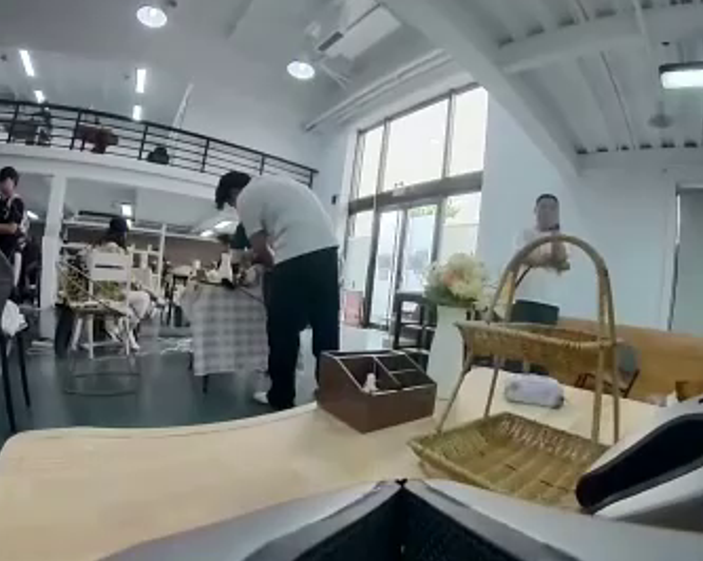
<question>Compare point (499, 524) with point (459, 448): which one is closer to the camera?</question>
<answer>point (499, 524)</answer>
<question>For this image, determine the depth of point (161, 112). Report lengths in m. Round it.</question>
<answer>5.1</answer>
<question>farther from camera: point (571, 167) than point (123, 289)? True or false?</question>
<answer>true</answer>
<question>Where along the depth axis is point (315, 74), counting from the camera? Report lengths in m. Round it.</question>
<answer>5.8</answer>
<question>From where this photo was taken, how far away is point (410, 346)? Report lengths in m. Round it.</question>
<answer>3.4</answer>
